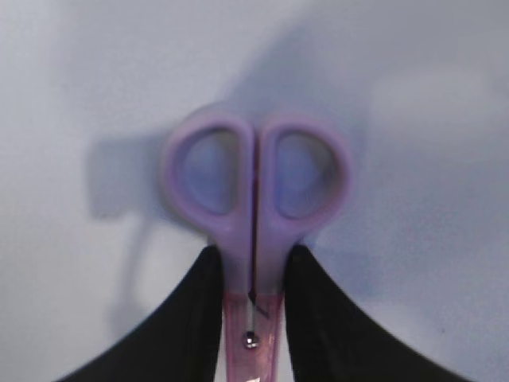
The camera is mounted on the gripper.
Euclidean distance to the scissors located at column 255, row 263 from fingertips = 0.005m
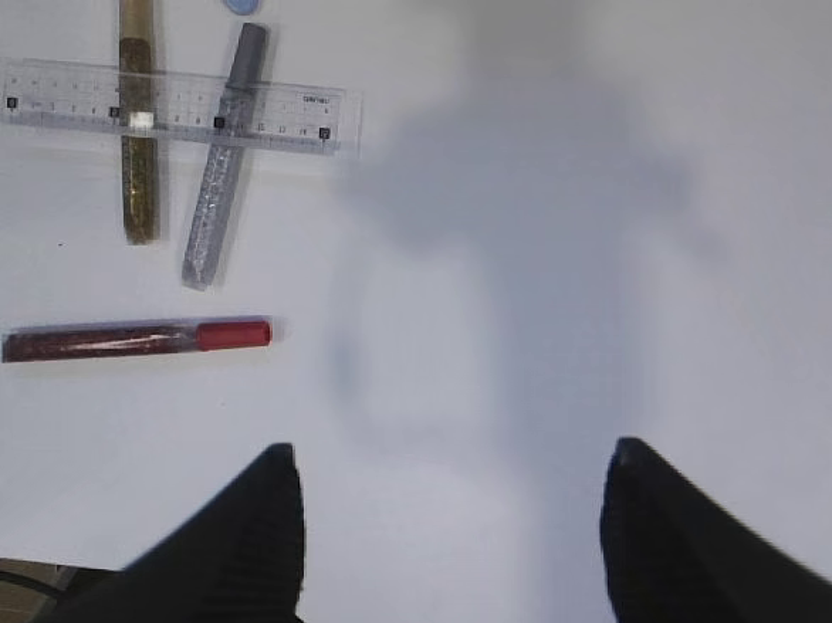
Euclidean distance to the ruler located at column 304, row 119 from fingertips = 0.264m
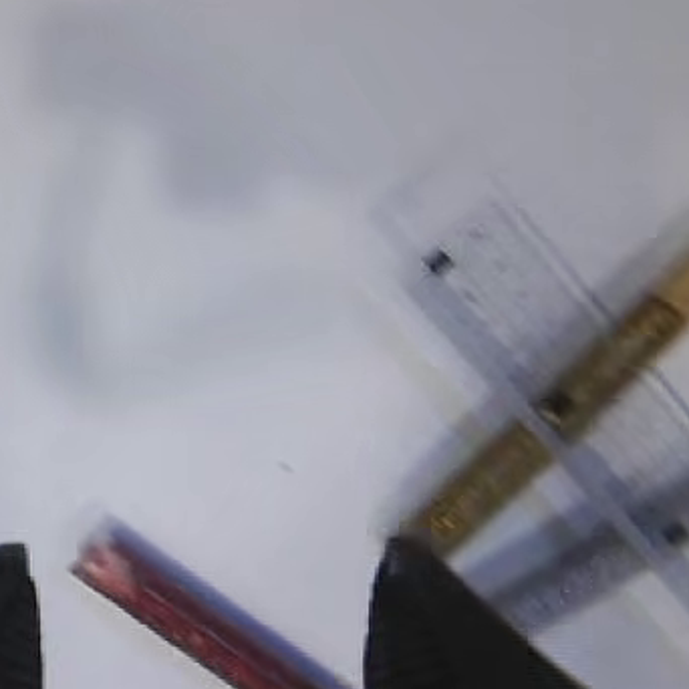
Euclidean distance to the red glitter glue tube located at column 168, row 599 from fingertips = 0.154m
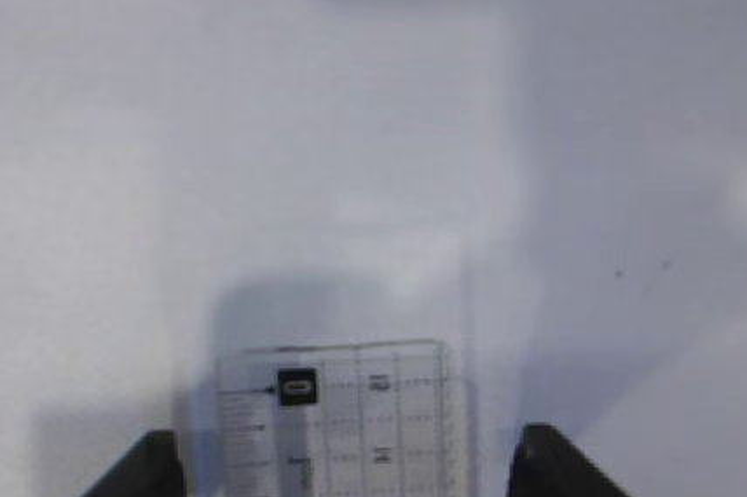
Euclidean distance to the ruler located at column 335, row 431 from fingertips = 0.004m
